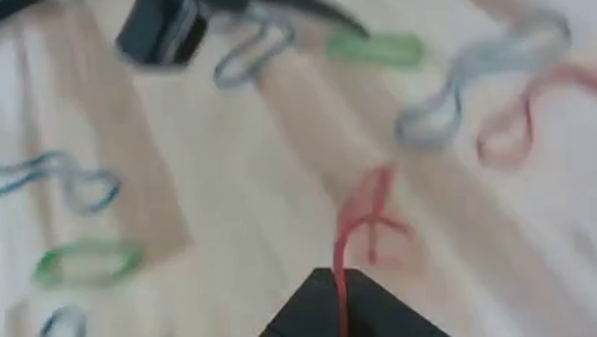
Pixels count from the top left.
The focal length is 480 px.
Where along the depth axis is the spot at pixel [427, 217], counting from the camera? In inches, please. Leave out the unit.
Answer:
11.0
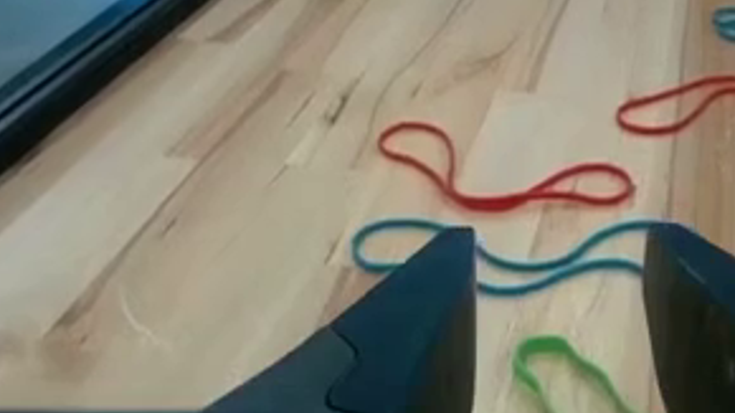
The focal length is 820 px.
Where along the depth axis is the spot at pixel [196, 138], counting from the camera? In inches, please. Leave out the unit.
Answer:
17.5
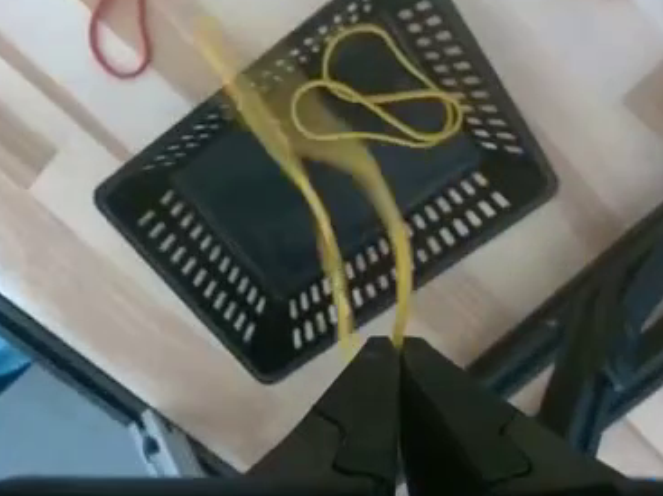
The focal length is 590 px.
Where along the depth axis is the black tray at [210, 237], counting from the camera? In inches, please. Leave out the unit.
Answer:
11.3
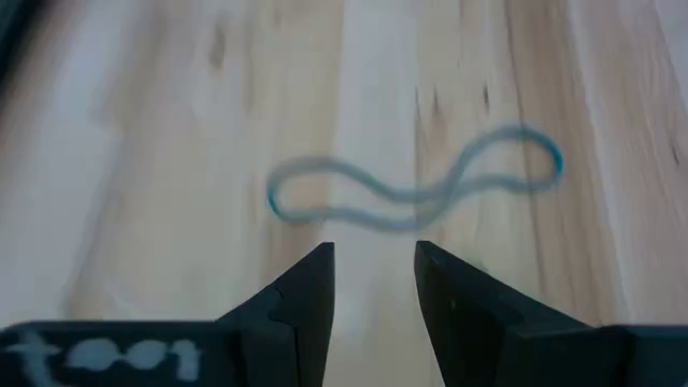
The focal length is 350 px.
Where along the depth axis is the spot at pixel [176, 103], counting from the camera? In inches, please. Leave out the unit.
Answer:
8.3
